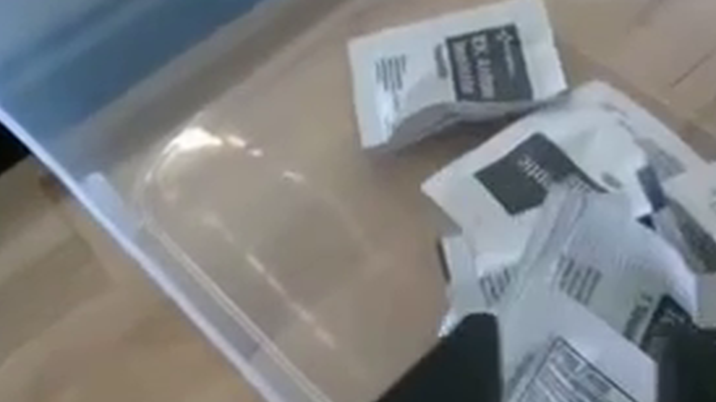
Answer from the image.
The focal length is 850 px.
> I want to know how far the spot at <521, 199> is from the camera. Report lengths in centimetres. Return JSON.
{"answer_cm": 17.6}
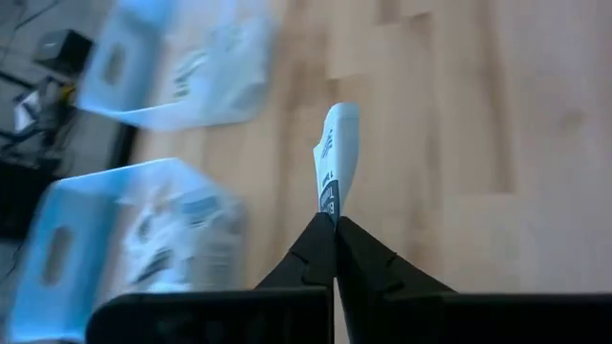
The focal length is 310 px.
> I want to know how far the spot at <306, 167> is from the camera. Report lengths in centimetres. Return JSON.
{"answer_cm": 26.2}
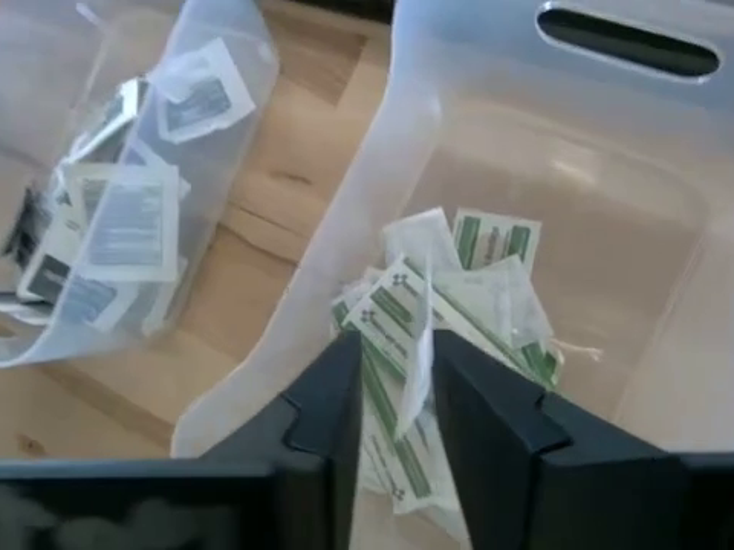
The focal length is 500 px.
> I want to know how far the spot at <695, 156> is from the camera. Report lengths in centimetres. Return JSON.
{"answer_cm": 19.9}
